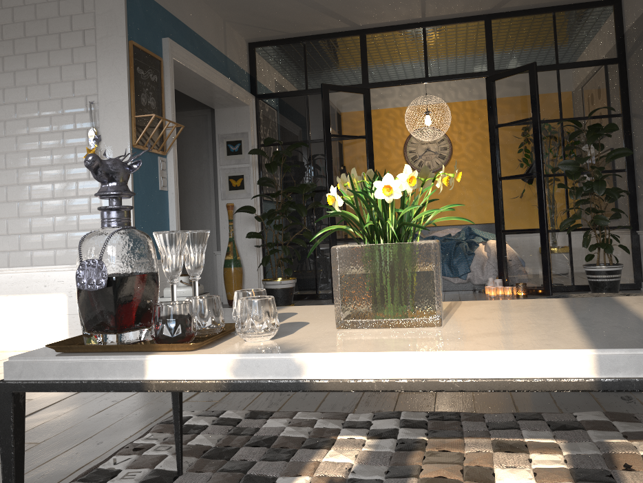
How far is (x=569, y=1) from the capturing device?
6156mm

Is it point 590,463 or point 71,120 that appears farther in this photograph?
point 71,120

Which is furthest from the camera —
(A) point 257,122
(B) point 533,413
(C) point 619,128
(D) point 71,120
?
(A) point 257,122

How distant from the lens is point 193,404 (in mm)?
2713

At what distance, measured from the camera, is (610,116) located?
6.19m

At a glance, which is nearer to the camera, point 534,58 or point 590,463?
point 590,463

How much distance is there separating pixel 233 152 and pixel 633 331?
6108mm

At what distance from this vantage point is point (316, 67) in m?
6.83

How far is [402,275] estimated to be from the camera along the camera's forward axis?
1.23m

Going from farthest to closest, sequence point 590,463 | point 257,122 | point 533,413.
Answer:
point 257,122, point 533,413, point 590,463

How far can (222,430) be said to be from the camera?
223 centimetres

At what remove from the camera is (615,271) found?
5721 mm

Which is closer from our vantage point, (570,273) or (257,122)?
(570,273)

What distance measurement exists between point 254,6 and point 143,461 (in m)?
4.95

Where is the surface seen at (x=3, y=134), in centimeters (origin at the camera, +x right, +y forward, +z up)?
(-234, 445, 78)

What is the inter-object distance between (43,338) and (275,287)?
231cm

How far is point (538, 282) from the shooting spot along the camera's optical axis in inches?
238

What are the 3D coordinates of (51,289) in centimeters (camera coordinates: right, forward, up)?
(-194, 442, -34)

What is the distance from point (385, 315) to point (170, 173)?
152 inches

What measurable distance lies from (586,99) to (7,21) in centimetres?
539

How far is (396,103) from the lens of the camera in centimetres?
928

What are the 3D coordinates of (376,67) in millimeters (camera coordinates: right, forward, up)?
(610, 6686, 1940)

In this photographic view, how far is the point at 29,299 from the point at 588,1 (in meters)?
5.96
